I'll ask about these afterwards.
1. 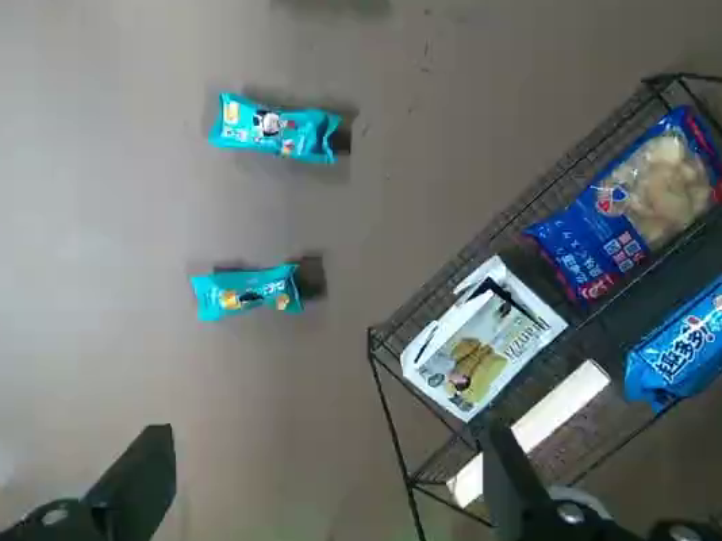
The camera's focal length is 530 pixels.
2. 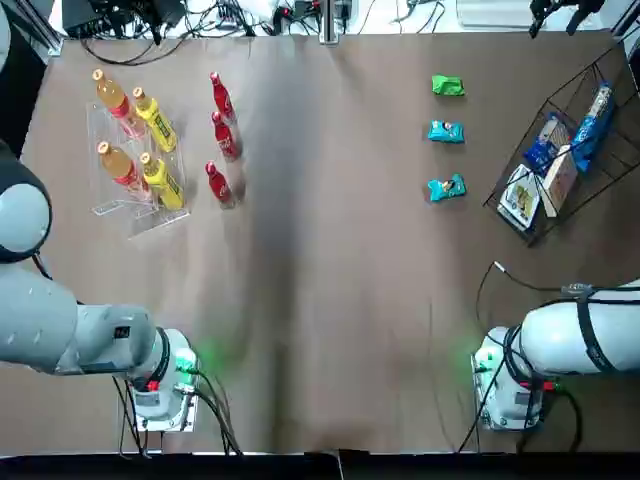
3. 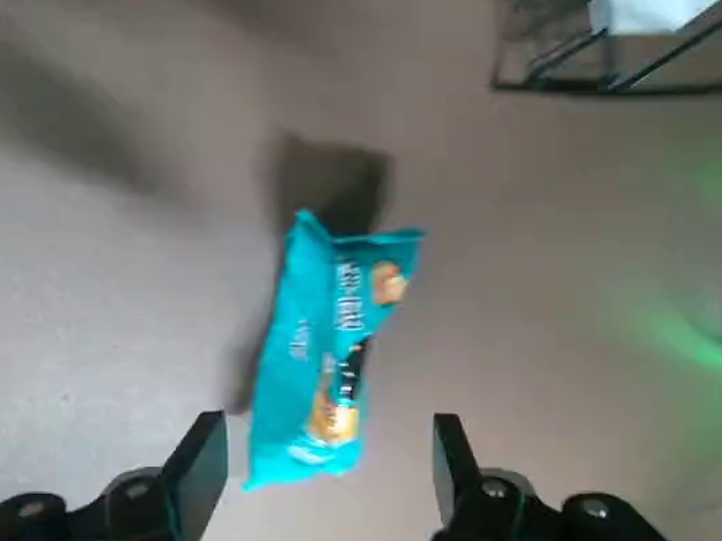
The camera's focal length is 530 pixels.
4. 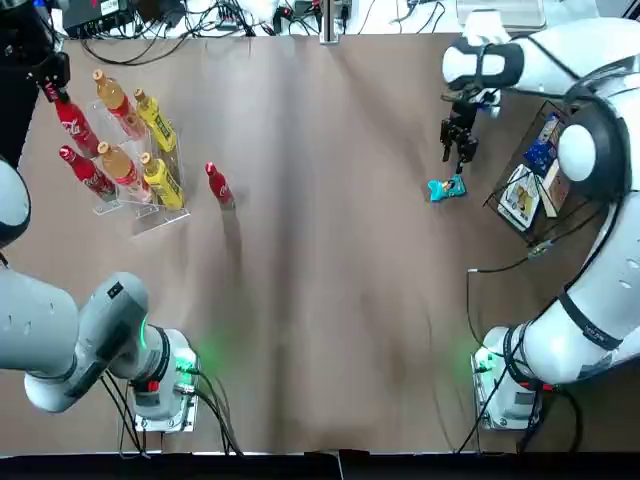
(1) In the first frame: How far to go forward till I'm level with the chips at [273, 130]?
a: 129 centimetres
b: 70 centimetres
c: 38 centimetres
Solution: c
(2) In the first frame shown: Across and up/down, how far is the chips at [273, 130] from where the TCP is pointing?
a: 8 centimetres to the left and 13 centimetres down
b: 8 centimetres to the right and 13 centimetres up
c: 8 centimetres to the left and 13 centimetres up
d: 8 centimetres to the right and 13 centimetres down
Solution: c
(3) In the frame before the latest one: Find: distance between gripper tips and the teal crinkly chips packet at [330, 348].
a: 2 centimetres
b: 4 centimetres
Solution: b
